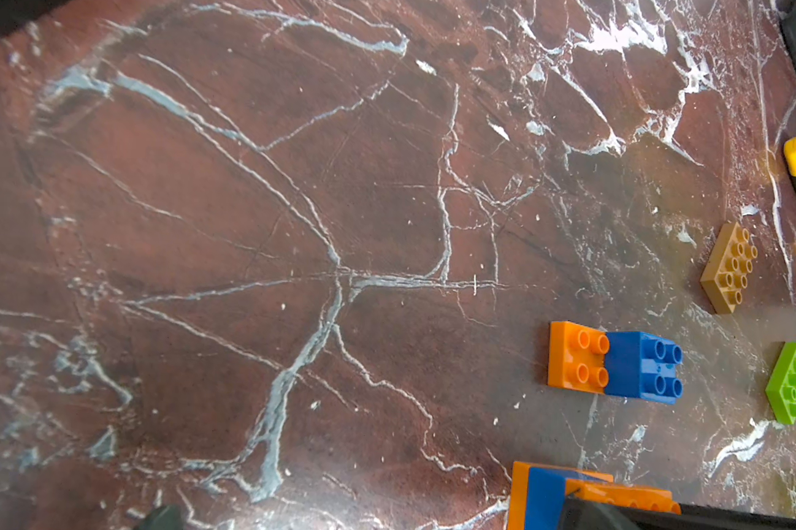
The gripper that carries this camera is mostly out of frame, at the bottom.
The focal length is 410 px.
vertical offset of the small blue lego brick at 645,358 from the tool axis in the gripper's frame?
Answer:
down: 0.035 m
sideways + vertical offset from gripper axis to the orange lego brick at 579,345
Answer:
right: 0.101 m; down: 0.028 m
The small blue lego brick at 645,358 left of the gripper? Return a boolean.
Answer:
false
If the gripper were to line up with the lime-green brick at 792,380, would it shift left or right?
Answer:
right
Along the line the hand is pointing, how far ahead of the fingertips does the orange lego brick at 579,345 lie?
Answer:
0.110 m
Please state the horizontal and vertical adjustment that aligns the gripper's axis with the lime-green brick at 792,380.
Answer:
right: 0.334 m; down: 0.123 m
